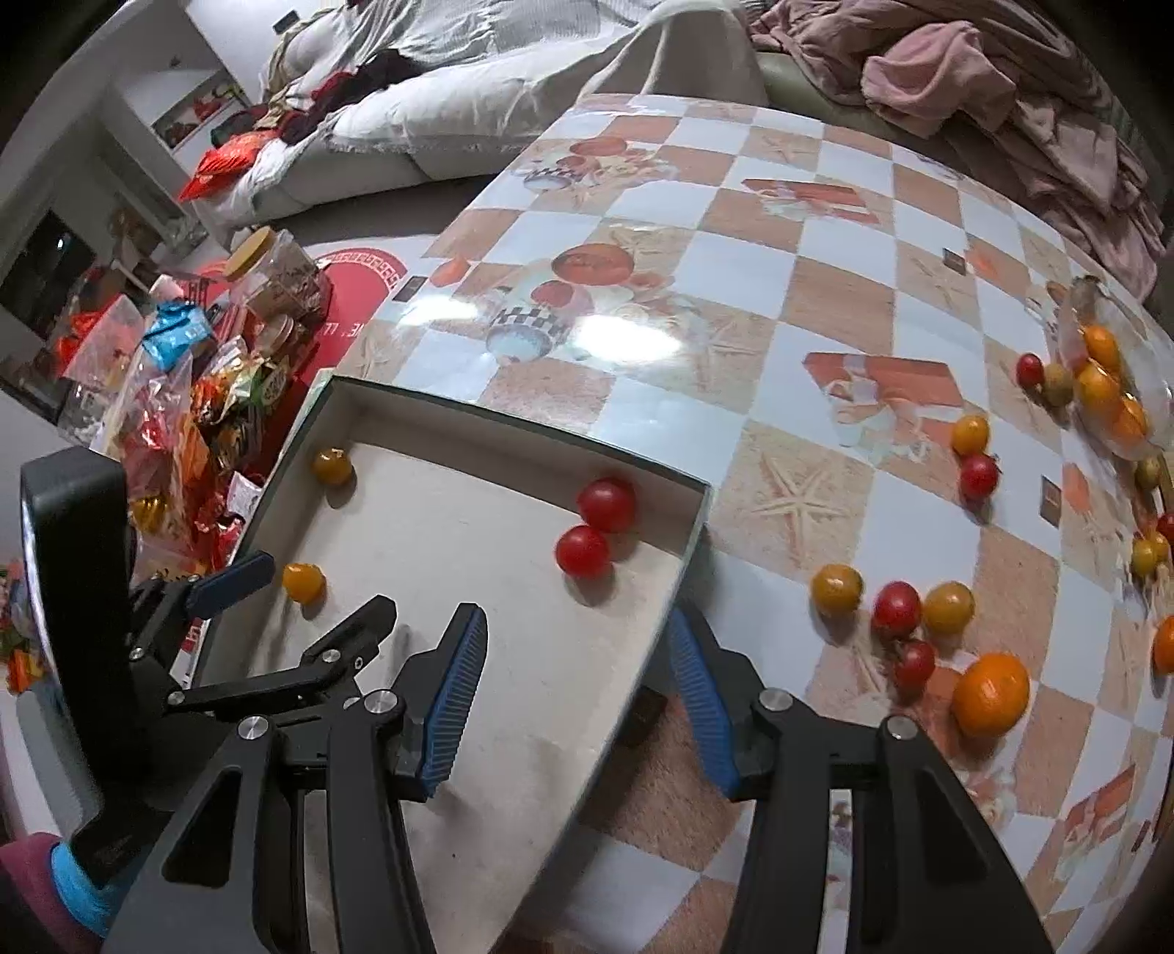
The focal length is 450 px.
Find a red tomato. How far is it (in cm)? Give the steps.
Position in the image: (605, 501)
Opposite edges: (577, 505), (635, 505)
Span in the image = 635 - 577 = 58 px
Real span: about 2.3 cm
Depth = focal length * real span / span in the image = 450 * 2.3 / 58 = 17.8 cm
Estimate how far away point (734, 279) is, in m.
0.223
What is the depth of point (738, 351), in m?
0.207
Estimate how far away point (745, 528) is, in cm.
17.9
